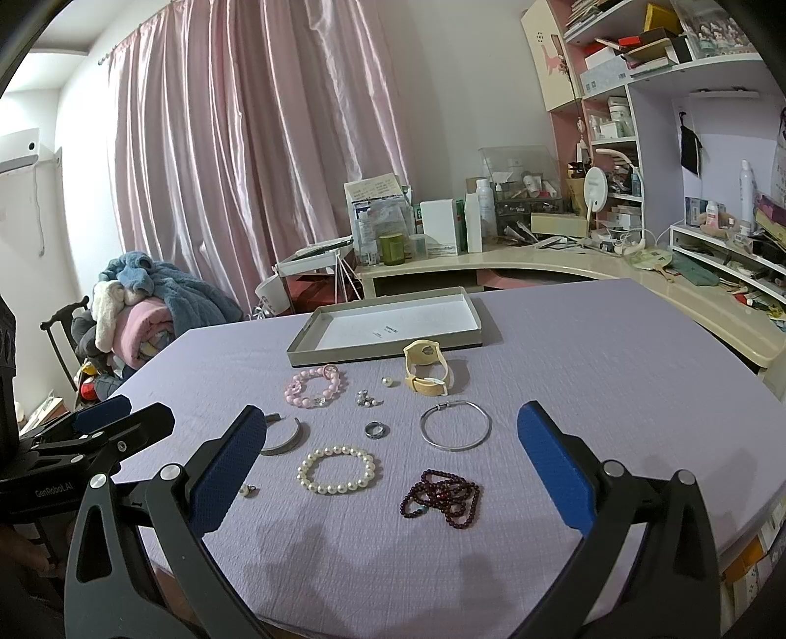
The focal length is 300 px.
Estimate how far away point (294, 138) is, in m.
1.029
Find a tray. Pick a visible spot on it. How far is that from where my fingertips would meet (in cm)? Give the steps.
Where the fingertips would meet: pixel (394, 403), depth ≈ 12.9 cm
Tray: pixel (369, 329), depth ≈ 53.7 cm
Forward = object depth - fingertip depth = 53.7 - 12.9 = 40.8 cm
Right of the fingertips ≈ -4.1 cm
Down from the fingertips ≈ -1.9 cm
Distance = sqrt(forward^2 + right^2 + down^2) = sqrt(40.8^2 + (-4.1)^2 + (-1.9)^2) = 41.0 cm
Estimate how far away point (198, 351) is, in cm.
58.2
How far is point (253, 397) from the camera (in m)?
0.395
